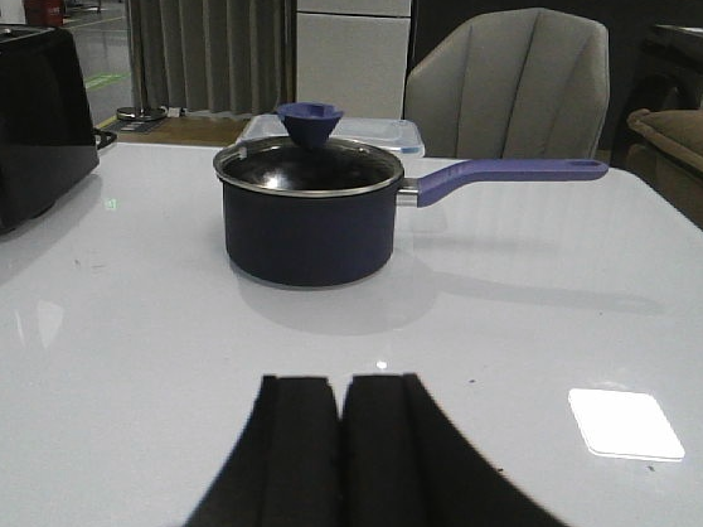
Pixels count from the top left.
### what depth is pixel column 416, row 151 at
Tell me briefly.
It's roughly 73.7 centimetres from the lens.

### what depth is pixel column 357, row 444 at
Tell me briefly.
It's roughly 9.6 centimetres from the lens.

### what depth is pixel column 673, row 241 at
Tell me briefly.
It's roughly 67.4 centimetres from the lens.

